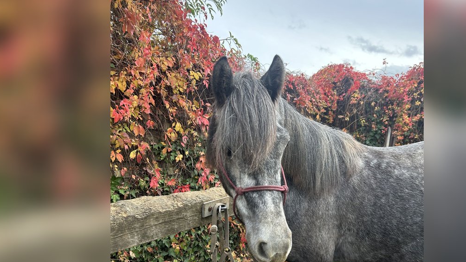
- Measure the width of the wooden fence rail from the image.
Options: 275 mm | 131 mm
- 131 mm
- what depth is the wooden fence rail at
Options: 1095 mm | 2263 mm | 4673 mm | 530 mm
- 1095 mm
